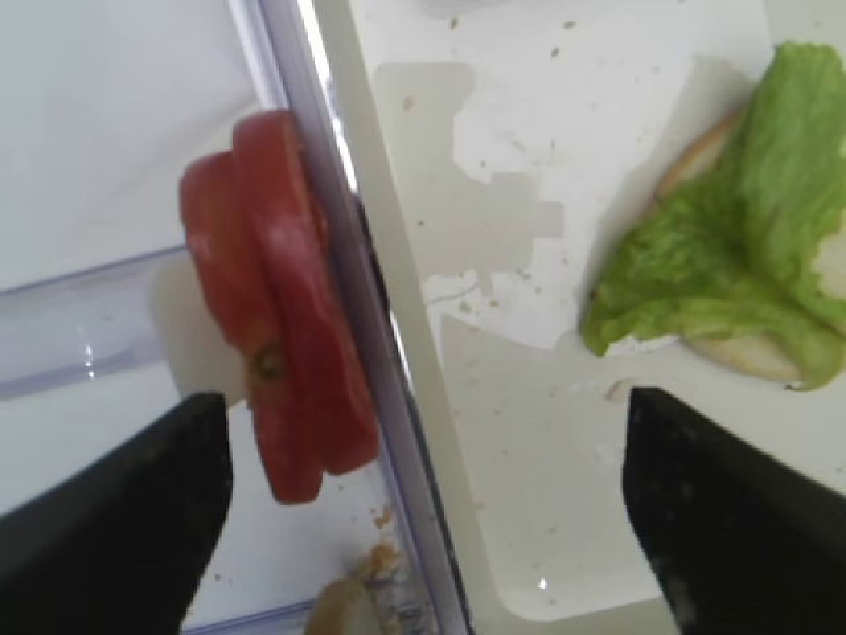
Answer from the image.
Please say whether the lettuce leaf located at (715,265) lies to the right of the robot's hand. Reply YES or NO.
YES.
In the end effector frame, what up/down move lines me up with the tomato slice located at (233,278) (millimetres)?
19 mm up.
What's the vertical misalignment between the gripper heading and the lettuce leaf located at (715,265), seen in the wrist cam (millimetres)?
7 mm up.
Checking alignment with the tomato slice located at (233,278): does the arm go left or right?
Left.
